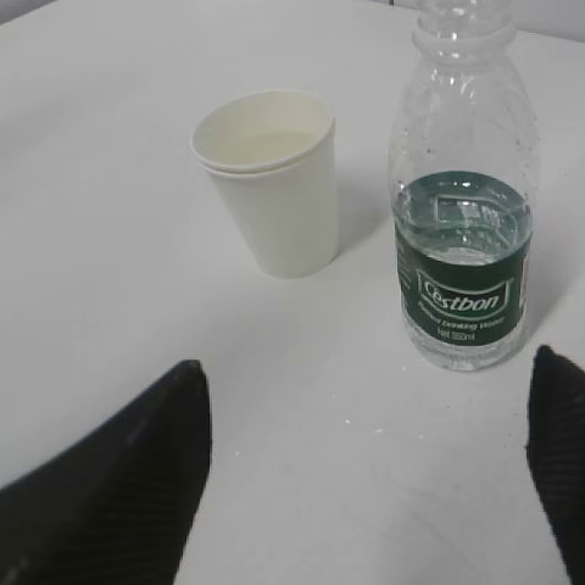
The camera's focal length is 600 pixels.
Prompt: Mirror this picture across its vertical midline: is the bottle at x=463, y=224 now left or right of centre? Answer in JSON.
Response: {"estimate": "left"}

Prompt: If a robot mixed up left and right and fetched what it thought was the right one of the cup and the bottle at x=463, y=224 in this image, which would it bring, the bottle at x=463, y=224 or the cup? Answer in JSON.
Response: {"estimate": "the cup"}

